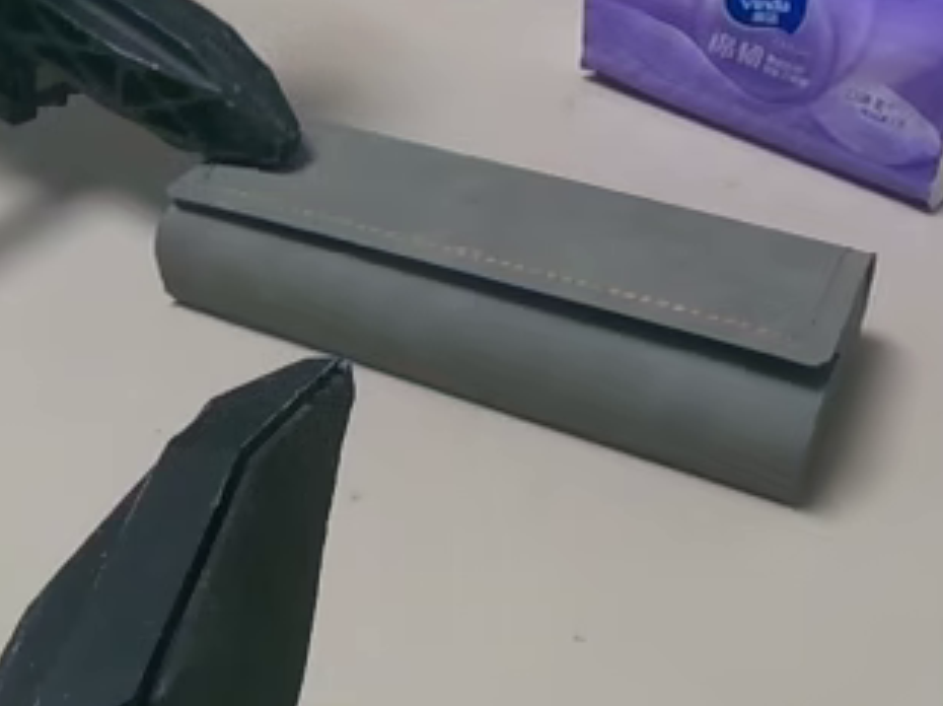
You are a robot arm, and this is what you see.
Tell me how long the case is, end to end. Answer in centimetres.
Answer: About 15.6 centimetres.
what is distance of the case to the camera
Answer in centimetres.
Answer: About 25.2 centimetres.
